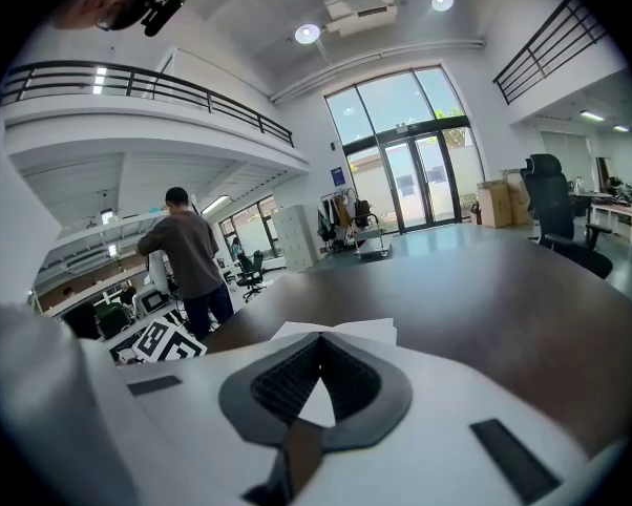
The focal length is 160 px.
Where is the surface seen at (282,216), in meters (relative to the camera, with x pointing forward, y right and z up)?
(4.277, -0.918, 1.002)

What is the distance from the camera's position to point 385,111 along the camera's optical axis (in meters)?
3.103

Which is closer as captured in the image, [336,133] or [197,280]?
[197,280]

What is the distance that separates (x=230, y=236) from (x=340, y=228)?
14.458 ft

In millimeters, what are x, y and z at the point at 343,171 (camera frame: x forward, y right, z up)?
(3749, 704, 2088)

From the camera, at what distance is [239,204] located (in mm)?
5063

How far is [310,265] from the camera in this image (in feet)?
14.573

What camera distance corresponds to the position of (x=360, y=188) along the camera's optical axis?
3.981 m

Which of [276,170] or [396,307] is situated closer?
[396,307]

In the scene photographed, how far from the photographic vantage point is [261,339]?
43.1 cm

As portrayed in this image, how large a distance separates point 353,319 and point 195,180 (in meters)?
3.706

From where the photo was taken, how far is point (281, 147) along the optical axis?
2.868m

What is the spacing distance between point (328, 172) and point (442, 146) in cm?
310.5

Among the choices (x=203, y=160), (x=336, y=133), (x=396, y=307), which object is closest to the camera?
(x=396, y=307)

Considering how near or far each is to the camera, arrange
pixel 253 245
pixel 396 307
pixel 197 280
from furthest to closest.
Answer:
pixel 253 245
pixel 197 280
pixel 396 307

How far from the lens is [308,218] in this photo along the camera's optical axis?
14.636 ft

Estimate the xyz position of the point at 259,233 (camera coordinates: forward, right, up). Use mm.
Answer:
(5448, -2000, 689)

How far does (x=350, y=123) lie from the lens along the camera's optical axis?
3.499m

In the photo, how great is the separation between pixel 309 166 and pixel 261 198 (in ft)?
6.529

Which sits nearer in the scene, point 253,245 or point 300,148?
point 300,148

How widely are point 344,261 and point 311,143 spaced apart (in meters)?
3.287

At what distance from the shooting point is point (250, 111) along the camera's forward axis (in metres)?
2.469

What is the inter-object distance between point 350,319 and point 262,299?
17.90 inches
